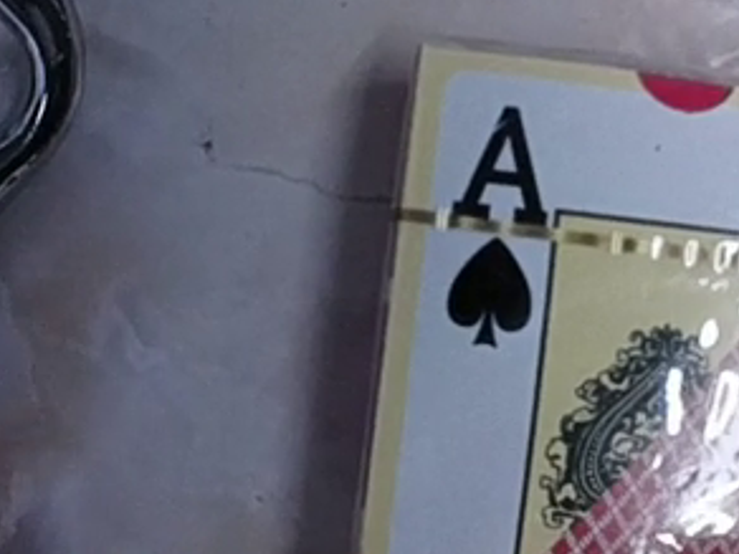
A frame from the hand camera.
Query: The surface at 304,476 — depth?
Result: That's 0.122m.
Query: How far back from the lens is the surface at 206,254?
Result: It's 0.124m away.
Query: Quick one: depth of the surface at 223,223?
Result: The depth is 0.124m.
Query: Out of the surface at 692,441 and the surface at 302,340, which is closer in?
Result: Looks like the surface at 692,441.
Query: Find the distance between the surface at 347,287 and the camera.
Result: It's about 0.123m away.
Query: At what distance from the camera does the surface at 499,59 appear?
Result: Roughly 0.103m from the viewpoint.
Query: If you stretched a string from the surface at 347,287 straight to the surface at 499,59, how long would it be?
Result: approx 0.038m
